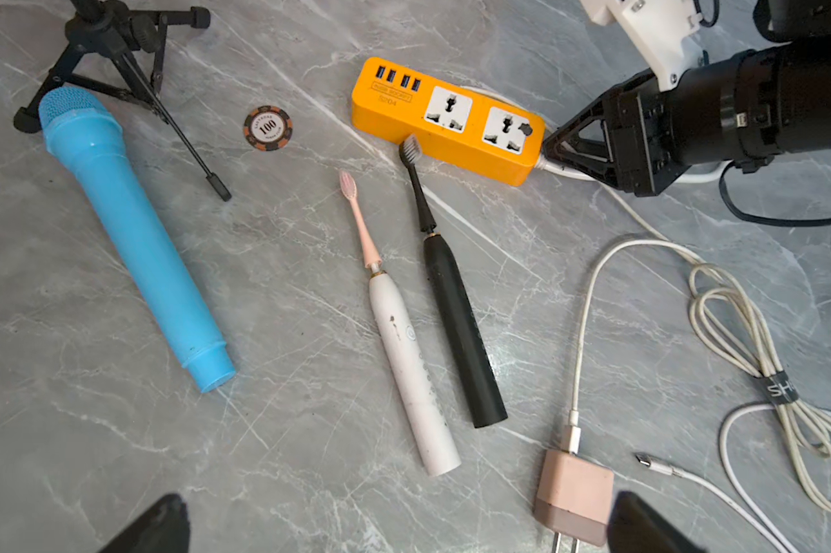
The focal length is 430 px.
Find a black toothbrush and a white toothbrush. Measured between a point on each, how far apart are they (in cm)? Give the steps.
Black toothbrush: at (460, 328), depth ≈ 31.3 cm
White toothbrush: at (407, 361), depth ≈ 30.0 cm
Difference in the image plane ≈ 4.4 cm
Depth difference = 31.3 - 30.0 = 1.3 cm
Distance = √(difference in the image plane² + depth difference²) = √(4.4² + 1.3²) = 4.6 cm
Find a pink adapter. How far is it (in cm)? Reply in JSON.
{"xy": [574, 498], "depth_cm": 28.1}
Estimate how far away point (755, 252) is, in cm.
37.9
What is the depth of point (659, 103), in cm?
27.5
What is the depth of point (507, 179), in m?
0.369
